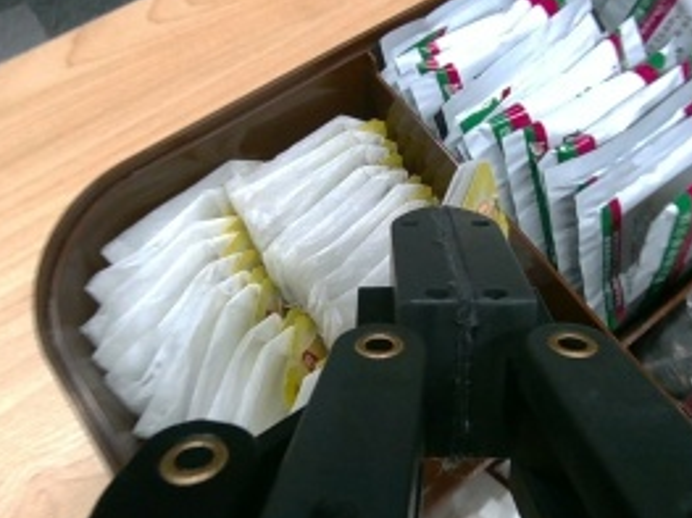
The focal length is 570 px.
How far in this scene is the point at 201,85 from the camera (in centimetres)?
26.1

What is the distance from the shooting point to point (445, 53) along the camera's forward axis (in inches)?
7.56

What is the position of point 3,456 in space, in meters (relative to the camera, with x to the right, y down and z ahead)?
(-0.114, 0.067, 0.201)

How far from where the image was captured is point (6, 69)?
0.27 meters

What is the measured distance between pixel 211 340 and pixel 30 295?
94 mm

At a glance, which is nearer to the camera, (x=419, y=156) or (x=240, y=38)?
(x=419, y=156)

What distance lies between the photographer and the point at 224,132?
183mm

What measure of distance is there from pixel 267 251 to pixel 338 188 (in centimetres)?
3.1

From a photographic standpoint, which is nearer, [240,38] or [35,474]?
[35,474]

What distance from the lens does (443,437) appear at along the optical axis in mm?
90

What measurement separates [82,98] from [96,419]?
0.17 meters

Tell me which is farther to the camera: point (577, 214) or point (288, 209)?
point (288, 209)

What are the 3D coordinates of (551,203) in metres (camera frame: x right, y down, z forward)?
(0.063, -0.017, 0.171)

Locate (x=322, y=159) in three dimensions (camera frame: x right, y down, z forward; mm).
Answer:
(-7, -33, 194)

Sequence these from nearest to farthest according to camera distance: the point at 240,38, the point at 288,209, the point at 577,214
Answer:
the point at 577,214, the point at 288,209, the point at 240,38

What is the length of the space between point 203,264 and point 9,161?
121 millimetres

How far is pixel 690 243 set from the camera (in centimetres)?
16.7

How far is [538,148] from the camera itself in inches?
6.96

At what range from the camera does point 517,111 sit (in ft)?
0.60

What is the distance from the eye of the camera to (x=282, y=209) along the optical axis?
186mm

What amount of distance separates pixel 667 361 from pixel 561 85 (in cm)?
9.6

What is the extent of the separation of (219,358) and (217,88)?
0.14 meters

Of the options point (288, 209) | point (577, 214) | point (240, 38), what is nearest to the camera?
point (577, 214)
